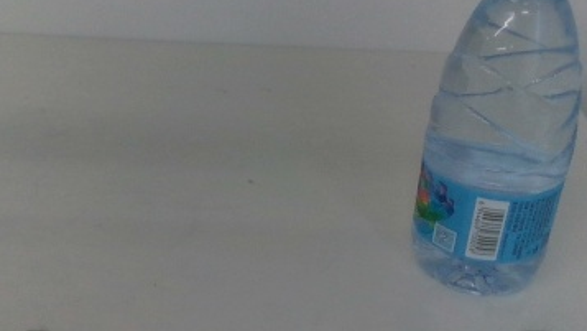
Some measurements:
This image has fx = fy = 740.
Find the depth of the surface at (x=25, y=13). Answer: 62.2 cm.
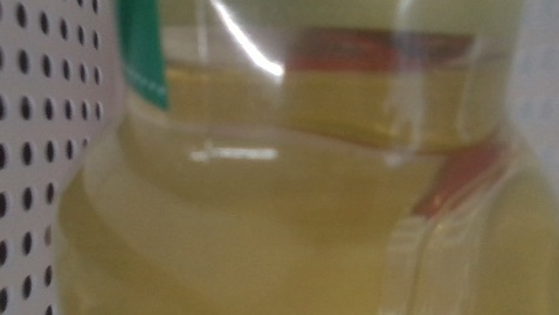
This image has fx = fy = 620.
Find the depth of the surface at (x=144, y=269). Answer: 21.6 cm.
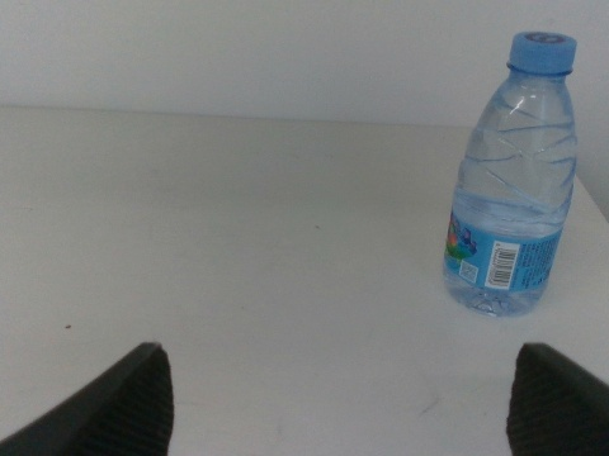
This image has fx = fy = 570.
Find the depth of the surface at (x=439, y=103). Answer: 61.3 cm.
